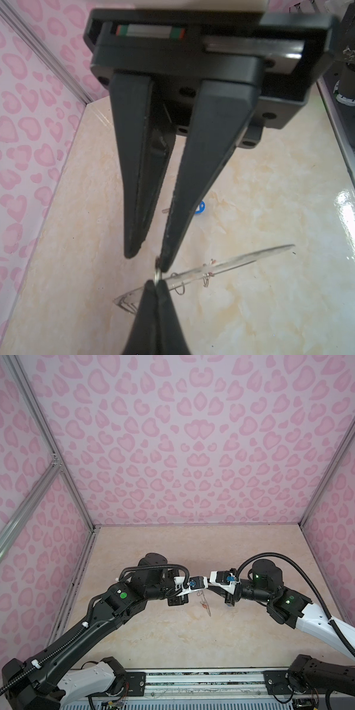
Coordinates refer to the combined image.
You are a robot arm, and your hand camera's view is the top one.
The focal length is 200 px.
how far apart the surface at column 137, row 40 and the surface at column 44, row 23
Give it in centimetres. Estimated: 75.6 cm.
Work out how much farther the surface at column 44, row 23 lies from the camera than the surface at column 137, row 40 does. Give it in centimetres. The surface at column 44, row 23 sits 49.9 cm further back.
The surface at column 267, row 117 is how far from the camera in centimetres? Its depth is about 10.5 cm.
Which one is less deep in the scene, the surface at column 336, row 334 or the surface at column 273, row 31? The surface at column 273, row 31 is the nearer one.
